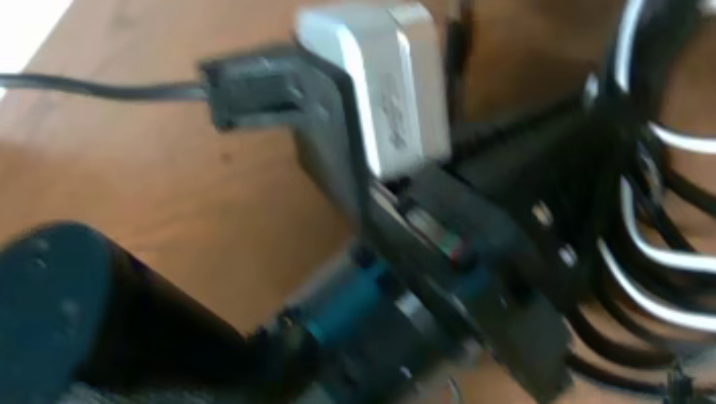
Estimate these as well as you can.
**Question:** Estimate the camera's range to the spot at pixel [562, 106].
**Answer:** Around 22.7 centimeters.

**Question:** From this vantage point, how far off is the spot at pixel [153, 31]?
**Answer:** Looks like 57.3 centimeters.

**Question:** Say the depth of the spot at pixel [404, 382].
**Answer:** It's about 19.7 centimeters away.

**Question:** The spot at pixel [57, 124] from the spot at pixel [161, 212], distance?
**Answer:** It comes to 28.3 centimeters.

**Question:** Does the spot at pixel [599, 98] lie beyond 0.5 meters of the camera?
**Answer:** No

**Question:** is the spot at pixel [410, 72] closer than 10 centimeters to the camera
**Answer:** No

